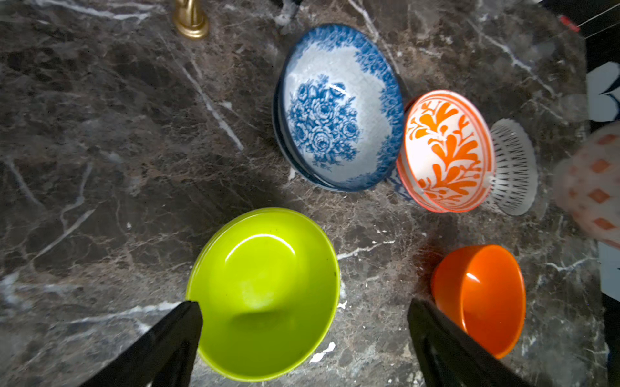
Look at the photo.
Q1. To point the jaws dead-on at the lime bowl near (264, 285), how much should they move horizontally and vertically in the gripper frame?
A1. left: 1.4 inches, down: 3.0 inches

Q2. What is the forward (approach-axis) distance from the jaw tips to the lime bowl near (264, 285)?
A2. 3.0 inches

